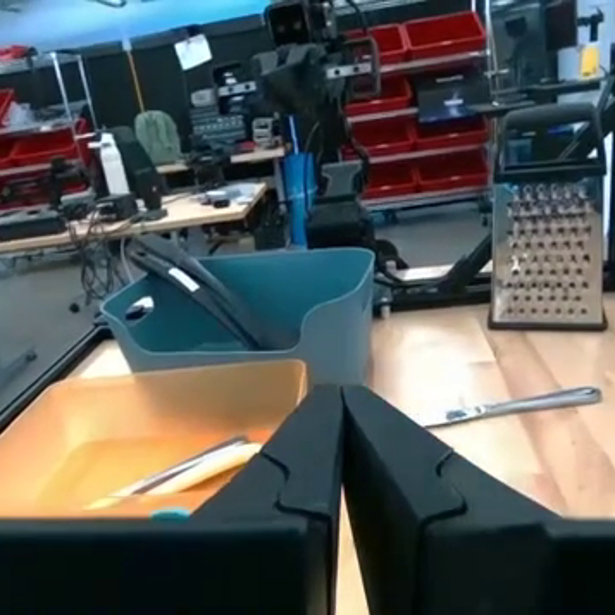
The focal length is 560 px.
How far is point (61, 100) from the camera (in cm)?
482.4
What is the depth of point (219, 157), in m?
3.354
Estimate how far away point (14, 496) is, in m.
0.477
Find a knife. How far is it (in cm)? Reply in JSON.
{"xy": [574, 397], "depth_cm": 51.8}
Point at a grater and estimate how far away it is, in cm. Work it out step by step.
Pixel: (548, 204)
Endpoints: (547, 105), (547, 328)
Size in pixels = 328 - 105 = 223 px
Physical size ~ 25.3 cm
Depth = focal length * physical size / size in pixels = 560 * 25.3 / 223 = 63.5 cm
